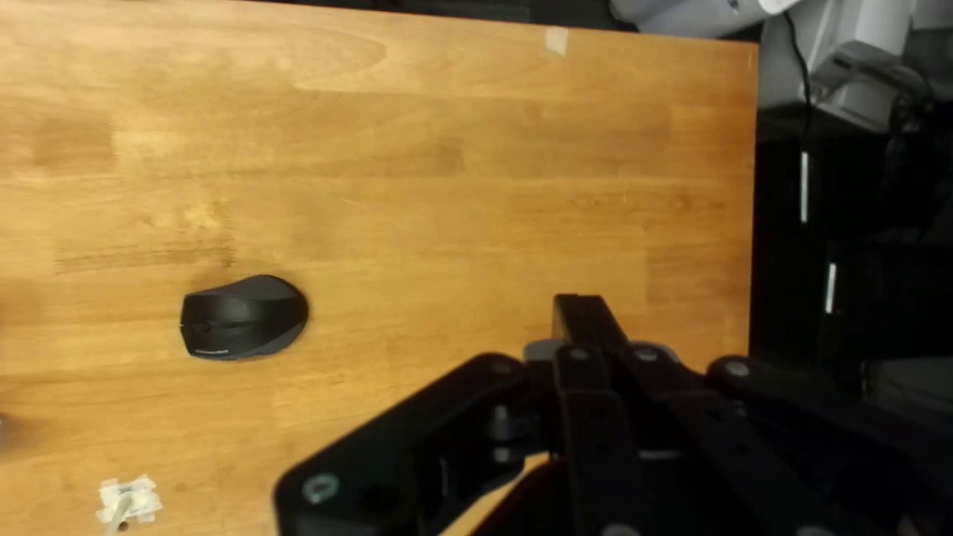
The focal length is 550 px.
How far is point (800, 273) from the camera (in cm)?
117.6
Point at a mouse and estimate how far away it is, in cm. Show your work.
Location: (241, 318)
Edges: (234, 282), (255, 357)
Apparent size = sqrt((255 - 234)^2 + (357 - 282)^2) = 78 px
True size: about 6.5 cm
Distance from the camera = focal length * true size / apparent size = 550 * 6.5 / 78 = 45.8 cm
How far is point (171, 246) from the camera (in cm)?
46.5
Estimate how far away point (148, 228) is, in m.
0.459
